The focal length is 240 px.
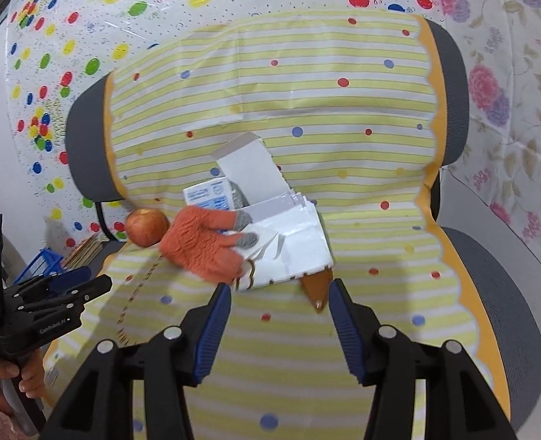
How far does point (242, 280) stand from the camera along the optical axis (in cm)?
27.1

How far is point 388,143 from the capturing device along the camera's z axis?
0.30 m

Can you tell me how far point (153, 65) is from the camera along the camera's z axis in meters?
0.29

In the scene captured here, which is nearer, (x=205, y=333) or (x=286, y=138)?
(x=205, y=333)

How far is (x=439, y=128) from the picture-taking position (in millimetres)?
262

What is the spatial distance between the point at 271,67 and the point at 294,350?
1.133 ft

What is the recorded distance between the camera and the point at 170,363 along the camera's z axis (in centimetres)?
6.0

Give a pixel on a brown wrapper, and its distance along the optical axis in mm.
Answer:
(317, 288), 256 mm

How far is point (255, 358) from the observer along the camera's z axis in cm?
19.3

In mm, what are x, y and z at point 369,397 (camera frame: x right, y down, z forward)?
(82, 149, 144)

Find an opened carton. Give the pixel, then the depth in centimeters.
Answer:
(248, 175), 34.2 centimeters

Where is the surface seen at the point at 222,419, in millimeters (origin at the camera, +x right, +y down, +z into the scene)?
(-43, 166, 143)

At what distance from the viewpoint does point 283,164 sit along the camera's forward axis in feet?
1.10

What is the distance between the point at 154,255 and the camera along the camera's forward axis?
14.36 inches

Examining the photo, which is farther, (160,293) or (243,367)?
(160,293)

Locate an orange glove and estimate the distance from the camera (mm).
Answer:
(206, 248), 315 mm

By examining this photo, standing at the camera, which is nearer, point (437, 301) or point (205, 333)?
point (205, 333)

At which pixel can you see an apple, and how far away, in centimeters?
[147,227], 38.2 centimeters

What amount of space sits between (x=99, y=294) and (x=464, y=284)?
402mm

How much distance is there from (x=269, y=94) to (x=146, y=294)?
0.32m

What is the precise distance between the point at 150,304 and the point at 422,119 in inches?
17.61
